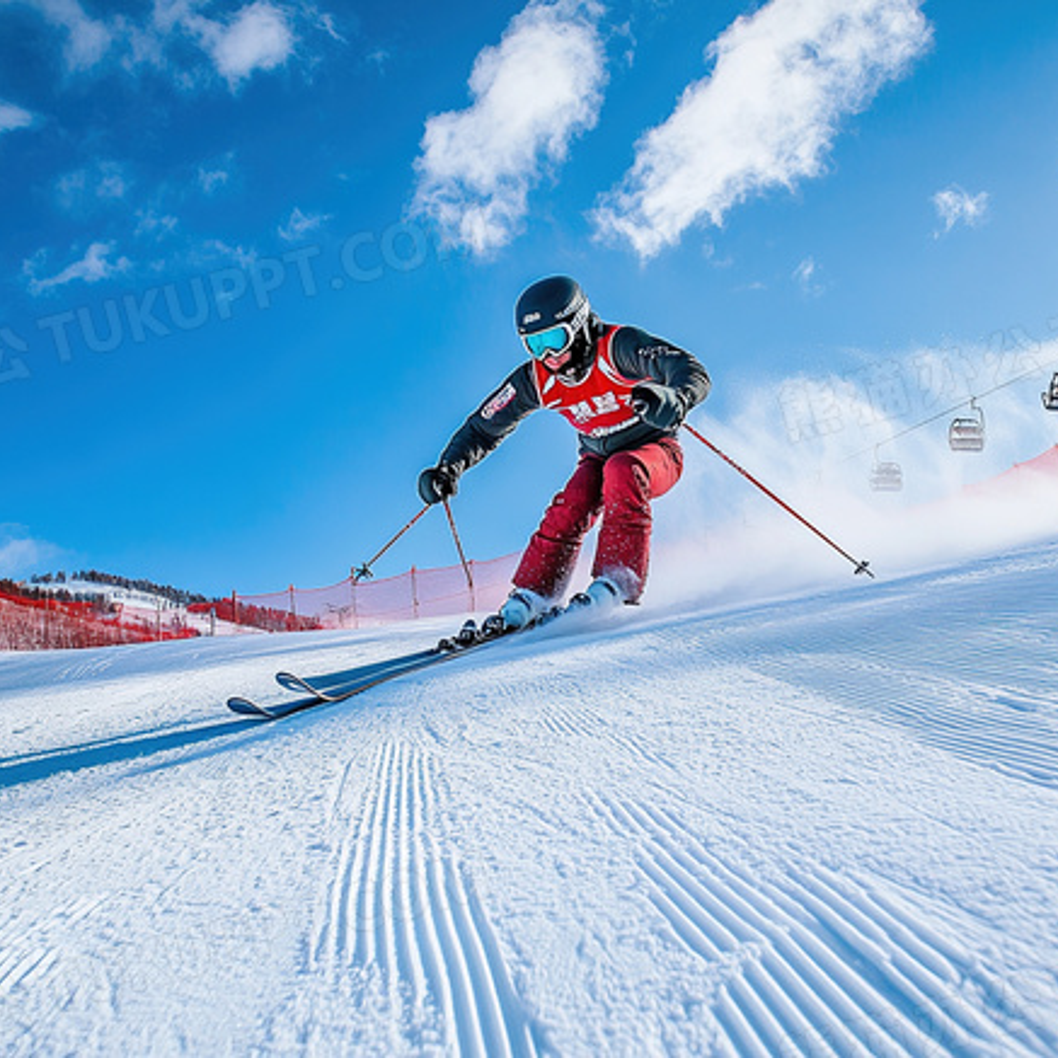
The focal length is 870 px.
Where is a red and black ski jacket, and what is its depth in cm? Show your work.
Position in the image: (584, 398)
Edges: (441, 451), (700, 364)
Apparent span = √((700 - 441)² + (451 - 364)²) = 273 px
Physical span ≈ 116.4 cm
Distance from the camera = focal length · physical span / apparent span = 870 · 116.4 / 273 = 370.9 cm
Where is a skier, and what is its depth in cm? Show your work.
Position in the image: (611, 441)
Edges: (575, 604), (577, 284)
Apparent span = √((577 - 575)² + (604 - 284)²) = 320 px
Physical span ≈ 134.3 cm
Distance from the camera = focal length · physical span / apparent span = 870 · 134.3 / 320 = 365.1 cm
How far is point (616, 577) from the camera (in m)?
3.511
